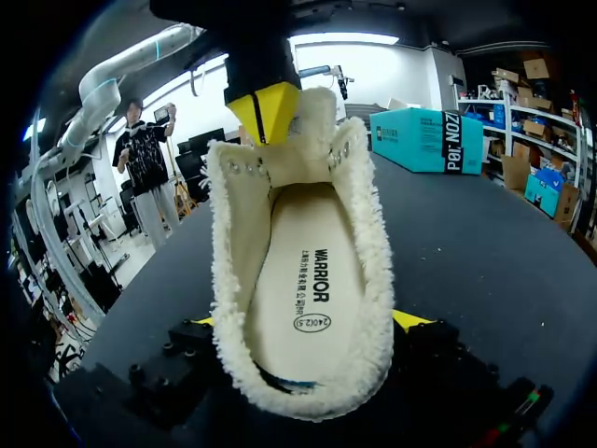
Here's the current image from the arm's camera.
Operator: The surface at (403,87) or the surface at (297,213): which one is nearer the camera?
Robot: surface at (297,213)
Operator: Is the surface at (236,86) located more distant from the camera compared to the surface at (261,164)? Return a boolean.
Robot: False
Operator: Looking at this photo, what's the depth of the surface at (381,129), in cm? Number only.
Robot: 49.3
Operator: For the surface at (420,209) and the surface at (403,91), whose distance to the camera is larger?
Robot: surface at (403,91)
